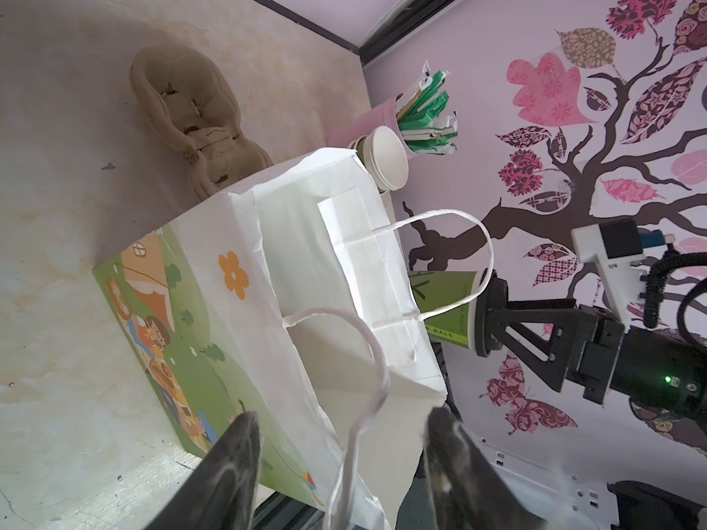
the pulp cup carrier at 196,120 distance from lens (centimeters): 39
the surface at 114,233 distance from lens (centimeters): 33
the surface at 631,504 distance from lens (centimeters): 41
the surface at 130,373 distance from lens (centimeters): 32
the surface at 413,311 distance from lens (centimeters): 28
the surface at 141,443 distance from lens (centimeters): 32
